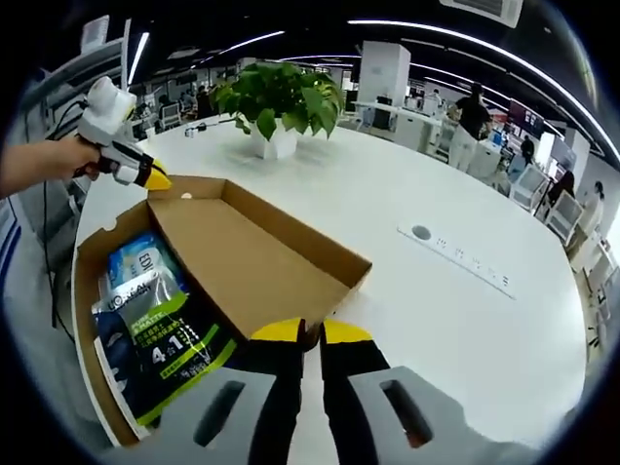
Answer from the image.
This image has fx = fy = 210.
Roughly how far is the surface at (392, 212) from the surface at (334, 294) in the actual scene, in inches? 10 in
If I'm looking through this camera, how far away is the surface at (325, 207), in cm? About 39 cm.
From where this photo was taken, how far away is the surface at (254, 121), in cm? The surface at (254, 121) sits about 47 cm away.
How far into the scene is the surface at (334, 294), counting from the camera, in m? 0.22 m or so.
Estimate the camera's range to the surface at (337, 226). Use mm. 348 mm from the camera.
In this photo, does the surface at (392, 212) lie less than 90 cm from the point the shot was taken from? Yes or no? Yes
